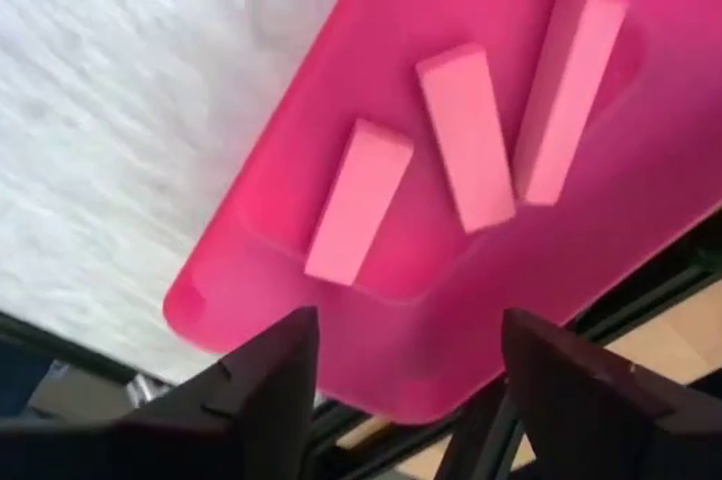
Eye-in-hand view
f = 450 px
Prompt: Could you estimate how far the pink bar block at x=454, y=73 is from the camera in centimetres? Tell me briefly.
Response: It's 16.2 centimeters away.

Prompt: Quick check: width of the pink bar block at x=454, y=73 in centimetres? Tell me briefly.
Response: About 2.5 centimeters.

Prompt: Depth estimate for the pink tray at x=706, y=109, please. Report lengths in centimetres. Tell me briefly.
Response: About 15.1 centimeters from the camera.

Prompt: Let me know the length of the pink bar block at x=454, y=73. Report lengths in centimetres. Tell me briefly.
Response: My estimate is 7.6 centimeters.

